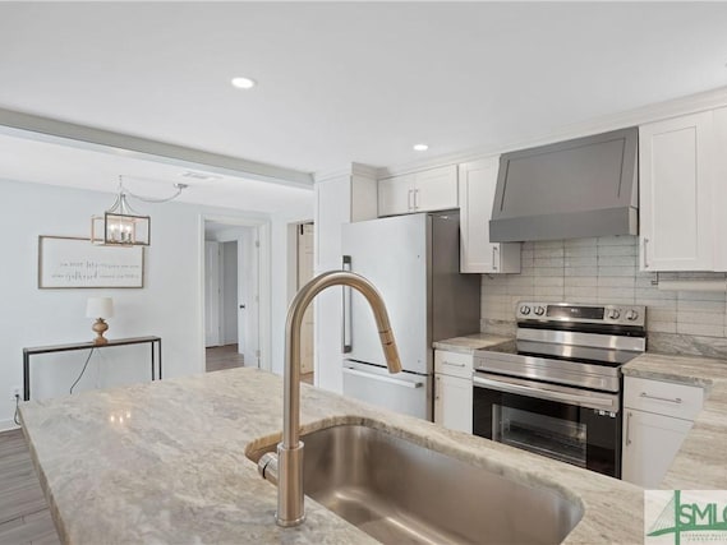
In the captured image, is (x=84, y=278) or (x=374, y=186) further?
(x=84, y=278)

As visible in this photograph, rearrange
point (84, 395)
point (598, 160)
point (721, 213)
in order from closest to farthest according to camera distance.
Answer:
point (84, 395) < point (721, 213) < point (598, 160)

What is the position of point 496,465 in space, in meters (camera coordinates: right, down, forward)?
(0.31, 0.45, 1.04)

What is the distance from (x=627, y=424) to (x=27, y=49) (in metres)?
3.05

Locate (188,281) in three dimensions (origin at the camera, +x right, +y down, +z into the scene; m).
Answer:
(-1.98, 0.10, 5.04)

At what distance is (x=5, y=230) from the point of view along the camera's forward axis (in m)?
3.88

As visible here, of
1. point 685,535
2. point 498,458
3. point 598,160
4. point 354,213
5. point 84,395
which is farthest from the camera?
point 354,213

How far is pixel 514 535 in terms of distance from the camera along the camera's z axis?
39.7 inches

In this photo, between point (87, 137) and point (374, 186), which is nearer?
point (87, 137)

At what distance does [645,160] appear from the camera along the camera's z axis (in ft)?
7.63

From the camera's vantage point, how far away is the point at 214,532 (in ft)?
2.56

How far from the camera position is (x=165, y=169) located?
3435mm

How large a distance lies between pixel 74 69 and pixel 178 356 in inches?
145

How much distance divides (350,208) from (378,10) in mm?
2061

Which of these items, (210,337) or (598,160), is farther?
(210,337)

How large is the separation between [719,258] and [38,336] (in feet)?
16.6

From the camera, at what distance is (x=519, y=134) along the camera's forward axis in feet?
8.94

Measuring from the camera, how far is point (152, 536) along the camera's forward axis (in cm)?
78

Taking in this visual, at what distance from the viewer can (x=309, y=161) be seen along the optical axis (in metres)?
3.35

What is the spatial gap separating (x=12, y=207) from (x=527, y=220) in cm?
425

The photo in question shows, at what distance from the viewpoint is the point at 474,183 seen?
3.05m

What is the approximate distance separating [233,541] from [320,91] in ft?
6.15

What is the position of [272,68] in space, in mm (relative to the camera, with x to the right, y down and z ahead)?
(-380, -856, 1861)
